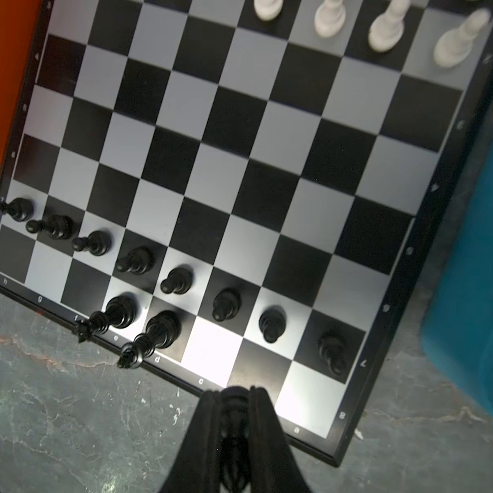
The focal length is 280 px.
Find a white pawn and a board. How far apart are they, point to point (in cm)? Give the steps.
White pawn: pixel (453, 47), depth ≈ 13.3 cm
Board: pixel (261, 149), depth ≈ 16.1 cm
Difference in the image plane ≈ 9.8 cm
Depth difference = 16.1 − 13.3 = 2.8 cm
Distance = √(difference in the image plane² + depth difference²) = √(9.8² + 2.8²) = 10.2 cm
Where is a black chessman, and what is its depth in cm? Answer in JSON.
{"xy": [163, 329], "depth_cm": 16.7}
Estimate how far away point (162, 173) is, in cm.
17.3
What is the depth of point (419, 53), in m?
0.143
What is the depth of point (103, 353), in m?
0.206
